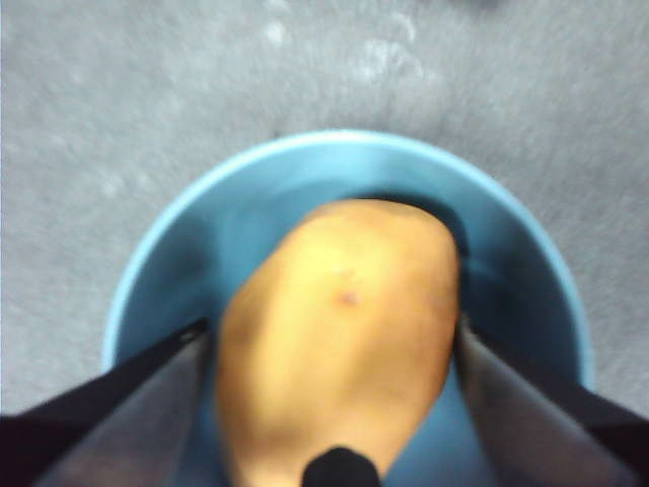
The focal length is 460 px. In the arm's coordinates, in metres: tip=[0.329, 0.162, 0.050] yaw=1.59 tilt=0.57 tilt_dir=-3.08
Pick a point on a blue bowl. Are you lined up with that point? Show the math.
Blue bowl: at (305, 172)
Spot straight below the gripper: (332, 330)
Offset right in the image ≈ -0.009 m
Offset up in the image ≈ 0.046 m
Image right, in the arm's axes = (cos(yaw), sin(yaw)) = (cos(1.59), sin(1.59)) = (-0.019, 1.000)
Image up, in the arm's axes = (-sin(yaw), cos(yaw)) = (-1.000, -0.019)
Move = offset right × image right + offset up × image up = -0.009 × (-0.019, 1.000) + 0.046 × (-1.000, -0.019) = (-0.046, -0.010) m
Target = tip + move = (0.329, 0.162) + (-0.046, -0.010) = (0.283, 0.152) m
Length of the move = √((-0.046)² + (-0.010)²) = 0.047 m
Lined up (within 0.02 m)? 0.047 ≥ 0.02, so no
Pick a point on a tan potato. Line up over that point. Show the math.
Tan potato: at (345, 305)
Spot straight below the gripper: (332, 330)
Offset right in the image ≈ 0.003 m
Offset up in the image ≈ 0.006 m
Image right, in the arm's axes = (cos(yaw), sin(yaw)) = (cos(1.59), sin(1.59)) = (-0.019, 1.000)
Image up, in the arm's axes = (-sin(yaw), cos(yaw)) = (-1.000, -0.019)
Move = offset right × image right + offset up × image up = 0.003 × (-0.019, 1.000) + 0.006 × (-1.000, -0.019) = (-0.006, 0.003) m
Target = tip + move = (0.329, 0.162) + (-0.006, 0.003) = (0.323, 0.165) m
Length of the move = √((-0.006)² + 0.003²) = 0.007 m
Lined up before the move (within 0.02 m)? 0.007 < 0.02, so yes
